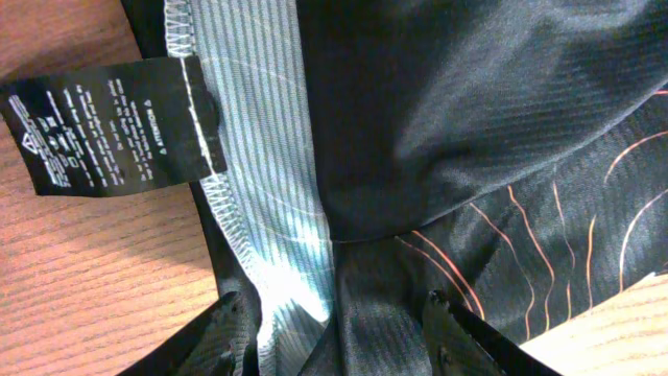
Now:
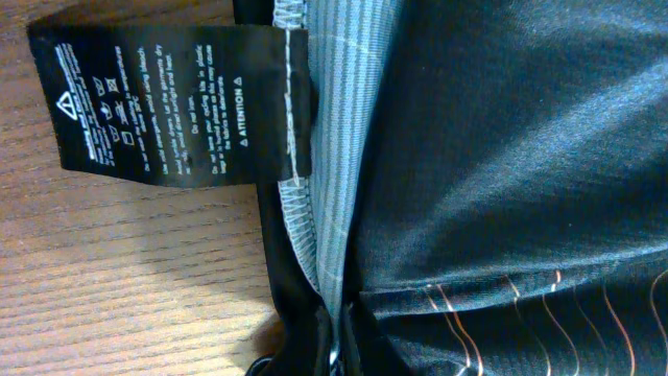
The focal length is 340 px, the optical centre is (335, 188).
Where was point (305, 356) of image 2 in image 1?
on the gripper
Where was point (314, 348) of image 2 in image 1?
on the gripper
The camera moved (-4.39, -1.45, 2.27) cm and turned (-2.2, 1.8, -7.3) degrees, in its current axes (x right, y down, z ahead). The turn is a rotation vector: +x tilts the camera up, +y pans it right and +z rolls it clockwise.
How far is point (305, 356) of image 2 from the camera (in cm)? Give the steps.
Same point in image 1: it moves with the camera, so can't triangulate
Estimated depth ≈ 6.0 cm
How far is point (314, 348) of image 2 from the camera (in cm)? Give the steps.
Same point in image 1: it moves with the camera, so can't triangulate
Estimated depth ≈ 6.4 cm
